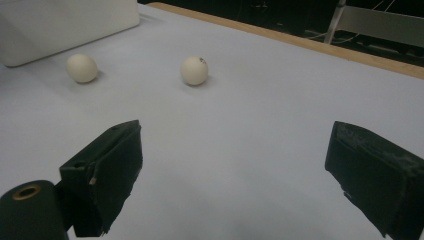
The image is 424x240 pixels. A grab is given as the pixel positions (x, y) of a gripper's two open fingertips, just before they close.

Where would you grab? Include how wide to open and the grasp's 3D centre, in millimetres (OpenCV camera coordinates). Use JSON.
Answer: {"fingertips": [[179, 67], [214, 88]], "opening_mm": 76, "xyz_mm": [-23, -60, 313]}

